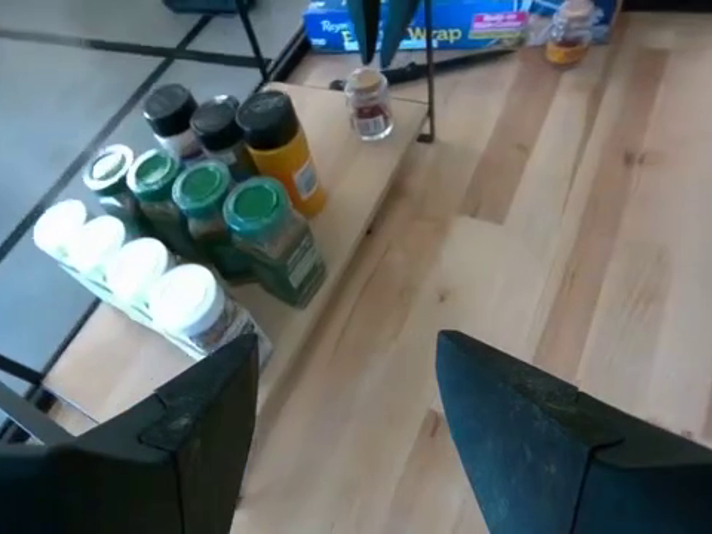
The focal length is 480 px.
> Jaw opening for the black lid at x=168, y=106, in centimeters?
Best guess: 4.1 centimeters.
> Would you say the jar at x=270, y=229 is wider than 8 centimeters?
No.
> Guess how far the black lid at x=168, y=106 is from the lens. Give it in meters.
Roughly 0.394 meters.
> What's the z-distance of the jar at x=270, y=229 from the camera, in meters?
Its depth is about 0.311 meters.
